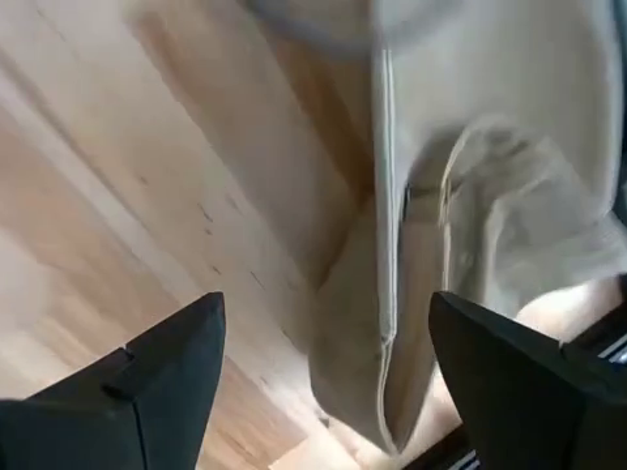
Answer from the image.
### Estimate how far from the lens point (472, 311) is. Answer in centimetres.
I'd say 9.4 centimetres.

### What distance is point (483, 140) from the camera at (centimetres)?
21.9 centimetres from the camera.

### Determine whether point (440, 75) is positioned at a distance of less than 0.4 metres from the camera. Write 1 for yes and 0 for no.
1

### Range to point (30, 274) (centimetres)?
That's 17.7 centimetres.

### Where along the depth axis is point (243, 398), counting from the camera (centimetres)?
24.2 centimetres or so.

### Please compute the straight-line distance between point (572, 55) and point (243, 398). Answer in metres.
About 0.244 metres, straight-line.

